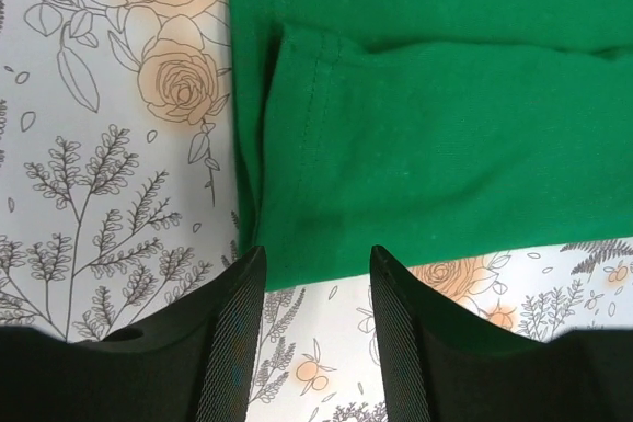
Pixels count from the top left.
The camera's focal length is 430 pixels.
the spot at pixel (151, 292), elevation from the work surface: 0.0cm
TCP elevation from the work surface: 2.8cm
